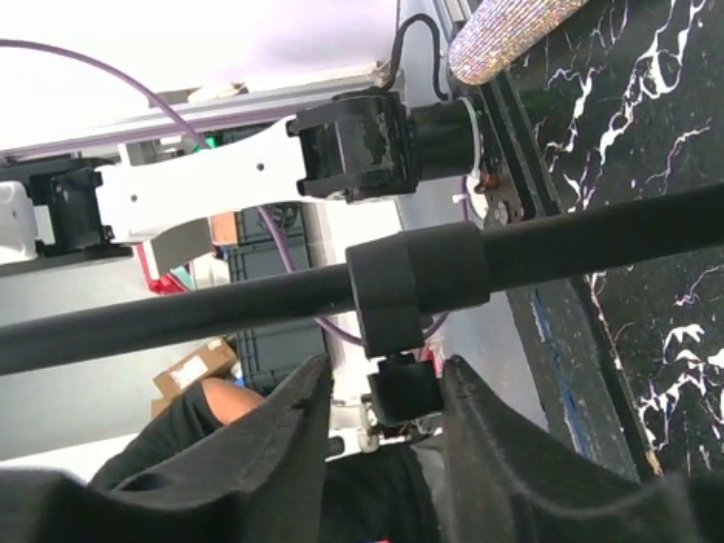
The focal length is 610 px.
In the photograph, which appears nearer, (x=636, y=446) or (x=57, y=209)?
(x=636, y=446)

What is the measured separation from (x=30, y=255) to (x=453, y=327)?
1.589ft

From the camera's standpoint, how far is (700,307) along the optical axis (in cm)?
25.4

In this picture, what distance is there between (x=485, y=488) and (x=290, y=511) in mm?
25

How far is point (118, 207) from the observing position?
522 millimetres

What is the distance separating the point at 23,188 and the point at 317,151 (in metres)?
0.26

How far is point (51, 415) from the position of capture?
259.6 cm

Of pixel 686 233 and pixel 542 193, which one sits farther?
pixel 542 193

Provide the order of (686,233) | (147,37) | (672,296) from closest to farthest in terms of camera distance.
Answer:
(686,233) < (672,296) < (147,37)

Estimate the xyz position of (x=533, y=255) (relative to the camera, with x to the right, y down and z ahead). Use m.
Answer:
(0.041, -0.004, 0.144)

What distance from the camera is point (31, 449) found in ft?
8.38

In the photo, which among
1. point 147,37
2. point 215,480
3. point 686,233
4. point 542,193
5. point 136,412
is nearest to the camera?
point 215,480

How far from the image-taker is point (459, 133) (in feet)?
1.58

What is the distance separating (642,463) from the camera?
1.141ft

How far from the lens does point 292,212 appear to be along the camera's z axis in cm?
267.0

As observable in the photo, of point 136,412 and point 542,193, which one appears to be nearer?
point 542,193

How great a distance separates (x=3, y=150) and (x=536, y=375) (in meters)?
0.72

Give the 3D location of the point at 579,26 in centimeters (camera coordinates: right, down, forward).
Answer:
(11.5, -13.0, 31.6)

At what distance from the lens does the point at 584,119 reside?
12.97 inches

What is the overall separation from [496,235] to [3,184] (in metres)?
0.48

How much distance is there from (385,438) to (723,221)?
106.1cm

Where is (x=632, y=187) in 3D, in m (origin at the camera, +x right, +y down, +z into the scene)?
(0.133, -0.042, 0.292)

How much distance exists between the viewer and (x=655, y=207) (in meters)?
0.15
